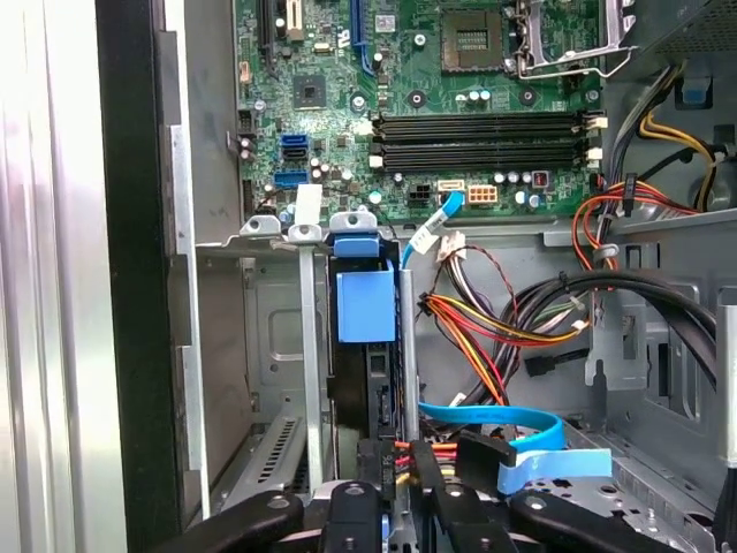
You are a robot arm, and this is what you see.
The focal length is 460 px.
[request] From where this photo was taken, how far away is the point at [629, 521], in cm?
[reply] From the lens, the point at [629, 521] is about 20.8 cm away.
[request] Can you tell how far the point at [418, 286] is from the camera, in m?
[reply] Looking through the camera, the point at [418, 286] is about 0.317 m away.
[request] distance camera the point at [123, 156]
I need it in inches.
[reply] The distance between the lens and the point at [123, 156] is 6.0 in.
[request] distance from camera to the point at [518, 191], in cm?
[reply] The estimated depth of the point at [518, 191] from the camera is 30.7 cm.
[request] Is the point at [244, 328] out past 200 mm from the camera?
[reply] Yep.
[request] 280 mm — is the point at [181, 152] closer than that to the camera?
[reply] Yep.
